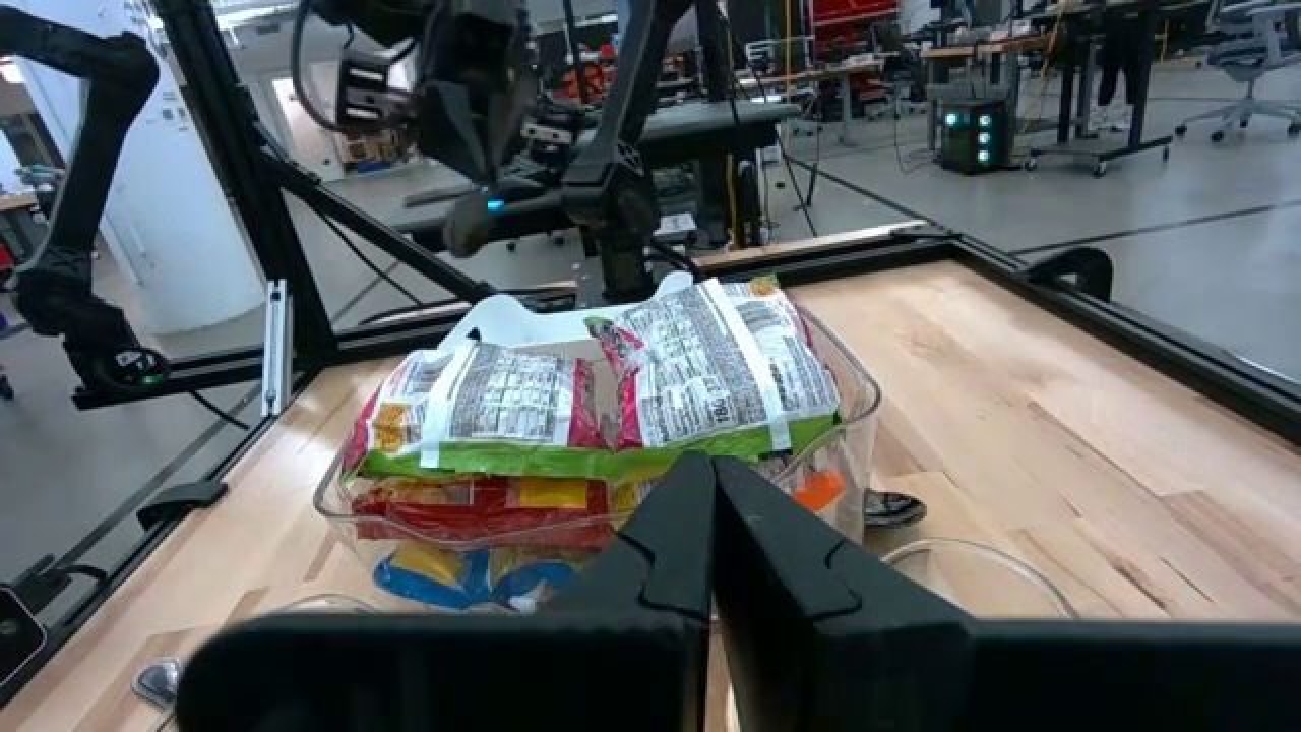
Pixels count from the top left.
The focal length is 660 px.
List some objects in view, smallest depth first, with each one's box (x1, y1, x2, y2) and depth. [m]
1. clear plastic container: [313, 309, 882, 571]; 0.289 m
2. snack bag: [344, 344, 608, 478]; 0.290 m
3. snack bag: [352, 476, 644, 549]; 0.296 m
4. snack bag: [587, 279, 840, 478]; 0.301 m
5. snack bag: [374, 541, 594, 612]; 0.302 m
6. clear glass bowl: [882, 539, 1077, 618]; 0.323 m
7. standing desk: [0, 258, 1301, 732]; 0.424 m
8. black computer tower: [939, 100, 1012, 175]; 4.573 m
9. standing desk: [1025, 0, 1173, 177]; 4.749 m
10. gray office chair: [866, 22, 927, 120]; 4.977 m

